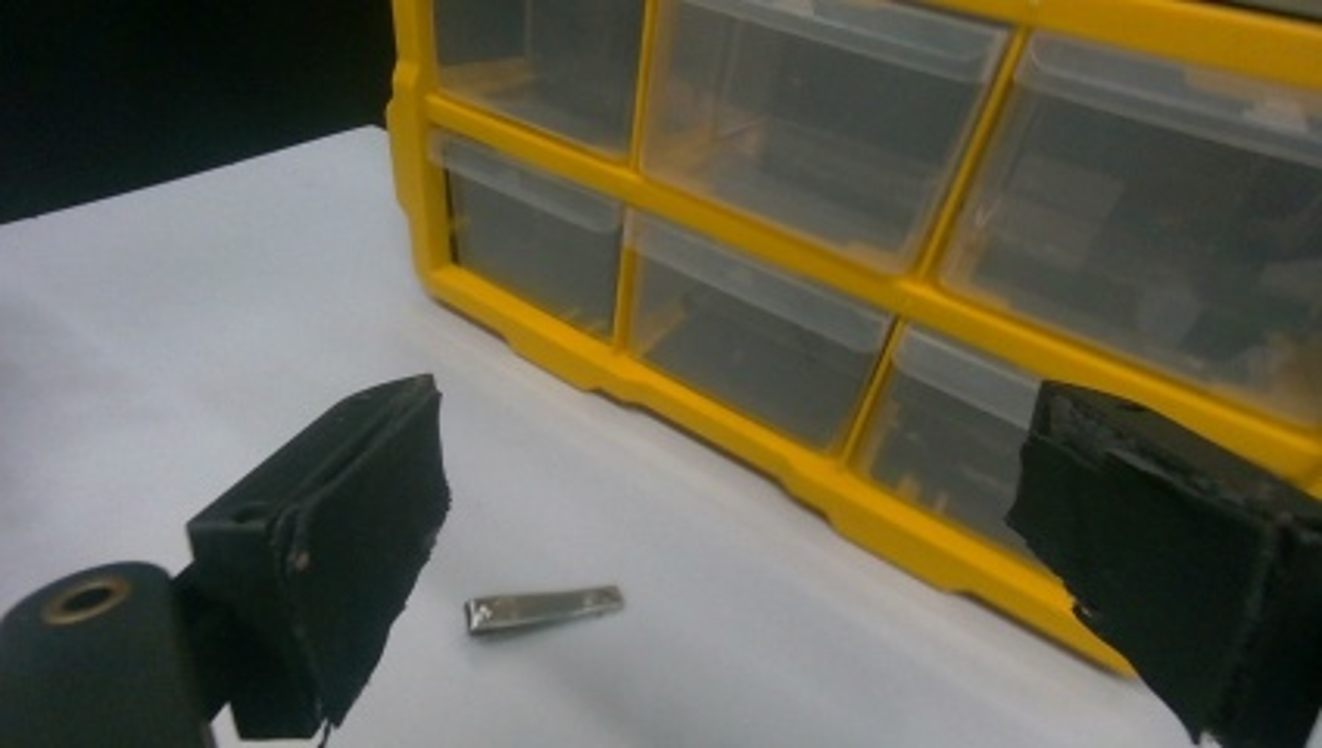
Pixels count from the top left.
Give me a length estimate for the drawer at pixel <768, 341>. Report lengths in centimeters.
10.9

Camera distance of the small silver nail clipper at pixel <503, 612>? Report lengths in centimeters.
23.9

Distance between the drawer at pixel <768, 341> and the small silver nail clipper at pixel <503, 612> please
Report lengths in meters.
0.147

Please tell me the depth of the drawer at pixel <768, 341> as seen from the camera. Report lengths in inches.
11.2

